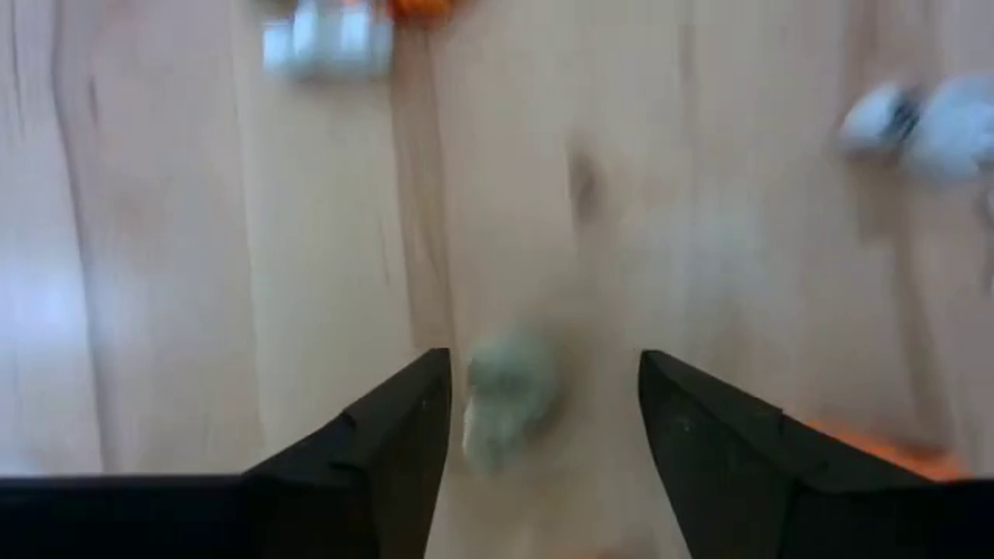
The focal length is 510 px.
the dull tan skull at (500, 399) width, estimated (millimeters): 22
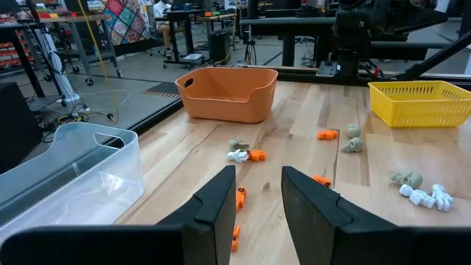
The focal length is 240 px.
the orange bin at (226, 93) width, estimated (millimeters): 193
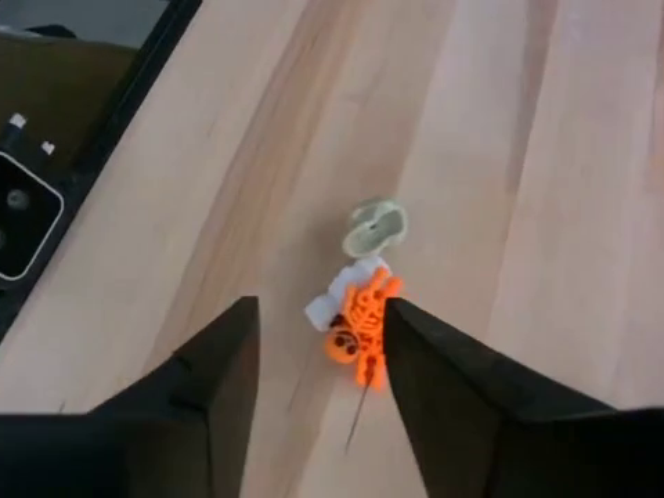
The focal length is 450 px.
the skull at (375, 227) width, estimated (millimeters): 28
